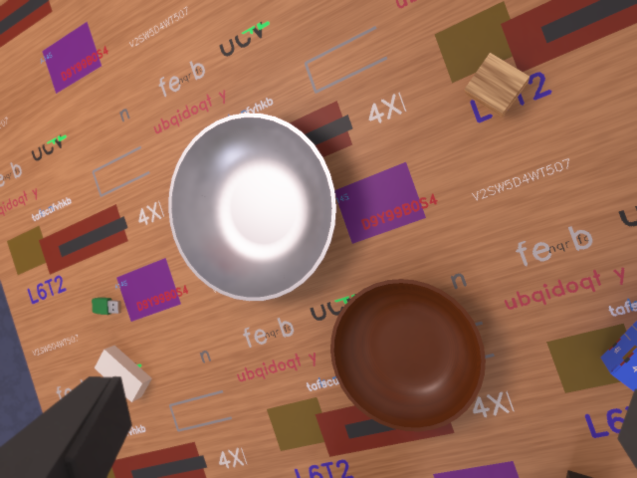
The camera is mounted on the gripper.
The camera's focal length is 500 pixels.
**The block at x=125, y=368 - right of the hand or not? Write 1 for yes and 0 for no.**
0

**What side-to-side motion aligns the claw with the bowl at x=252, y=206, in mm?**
81 mm to the left

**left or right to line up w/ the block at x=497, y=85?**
right

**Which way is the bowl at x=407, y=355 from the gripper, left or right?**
right

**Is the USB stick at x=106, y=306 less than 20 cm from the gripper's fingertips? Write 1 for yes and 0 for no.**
0

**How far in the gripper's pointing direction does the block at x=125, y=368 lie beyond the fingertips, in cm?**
29 cm

